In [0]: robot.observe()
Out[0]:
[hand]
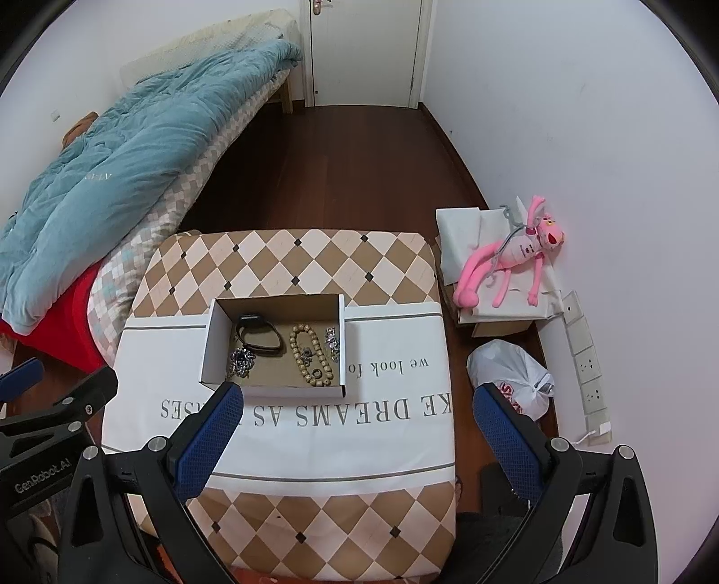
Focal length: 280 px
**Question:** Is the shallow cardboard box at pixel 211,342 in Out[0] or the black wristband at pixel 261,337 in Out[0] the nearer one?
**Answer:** the shallow cardboard box

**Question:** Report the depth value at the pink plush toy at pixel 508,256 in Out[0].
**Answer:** 74.9 centimeters

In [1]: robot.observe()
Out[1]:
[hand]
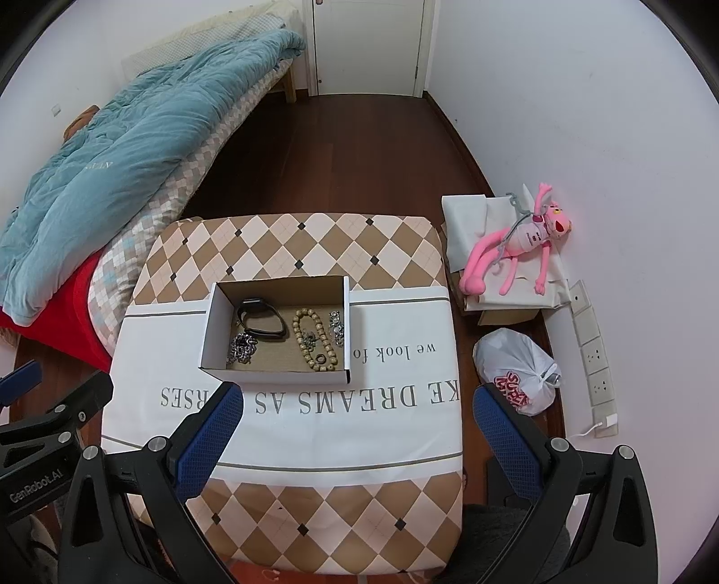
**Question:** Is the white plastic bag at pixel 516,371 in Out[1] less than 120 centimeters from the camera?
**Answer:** yes

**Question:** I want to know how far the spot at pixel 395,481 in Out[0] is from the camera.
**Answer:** 30.0 centimeters

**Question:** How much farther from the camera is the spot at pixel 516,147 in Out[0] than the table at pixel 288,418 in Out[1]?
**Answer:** 46.7 centimeters

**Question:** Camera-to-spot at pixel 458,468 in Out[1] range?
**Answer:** 29.4 centimeters

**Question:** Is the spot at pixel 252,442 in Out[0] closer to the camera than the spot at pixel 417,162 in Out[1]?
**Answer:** yes

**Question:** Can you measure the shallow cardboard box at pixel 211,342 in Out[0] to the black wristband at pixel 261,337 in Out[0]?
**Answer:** 8.1 centimeters

